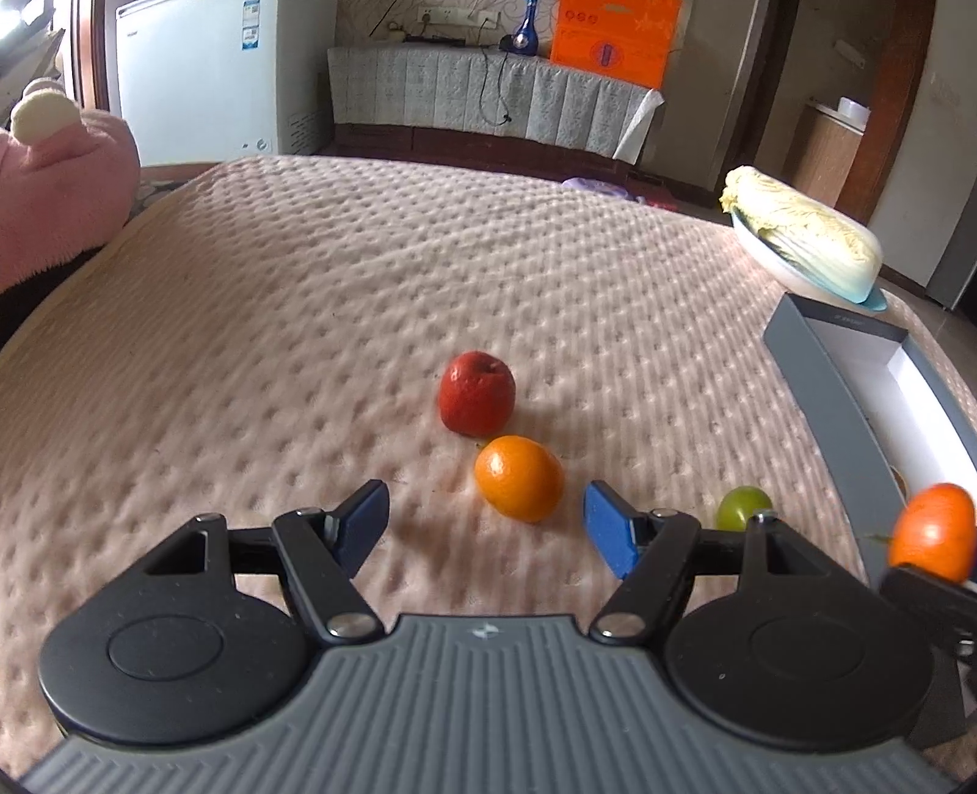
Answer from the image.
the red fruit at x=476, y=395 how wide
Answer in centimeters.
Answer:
Approx. 3.2 centimeters
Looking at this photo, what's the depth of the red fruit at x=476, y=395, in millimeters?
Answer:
Approx. 183 millimeters
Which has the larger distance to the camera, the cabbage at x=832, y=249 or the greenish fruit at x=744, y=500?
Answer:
The cabbage
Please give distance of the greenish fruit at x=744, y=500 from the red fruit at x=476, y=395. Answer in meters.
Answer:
Approx. 0.121 meters
